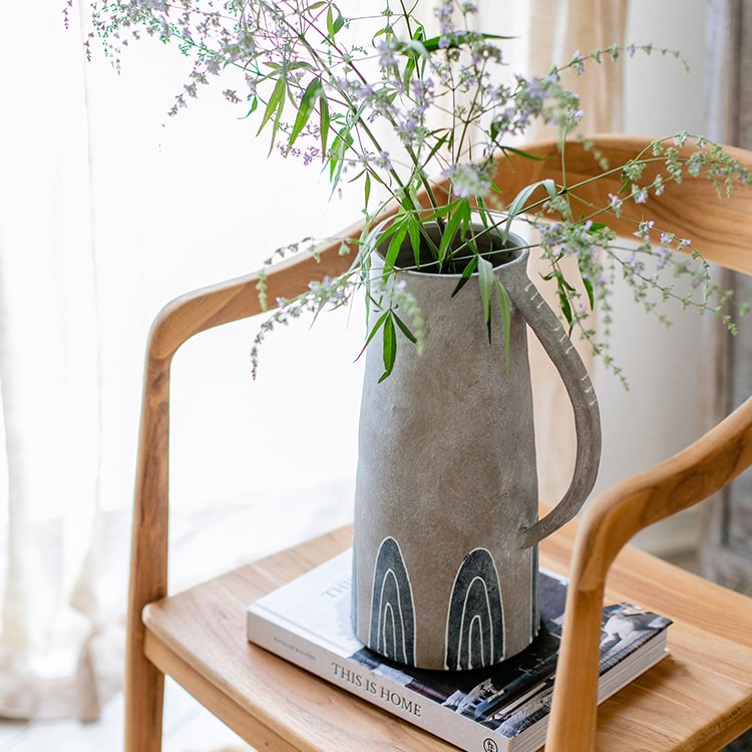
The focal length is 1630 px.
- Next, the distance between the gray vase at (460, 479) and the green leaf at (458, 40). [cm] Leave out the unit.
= 34
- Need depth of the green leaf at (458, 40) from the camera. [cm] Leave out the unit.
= 110
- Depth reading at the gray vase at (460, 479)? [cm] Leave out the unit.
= 124
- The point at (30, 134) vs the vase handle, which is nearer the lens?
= vase handle
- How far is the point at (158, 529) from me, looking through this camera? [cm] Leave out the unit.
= 149
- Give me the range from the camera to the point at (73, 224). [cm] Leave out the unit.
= 181
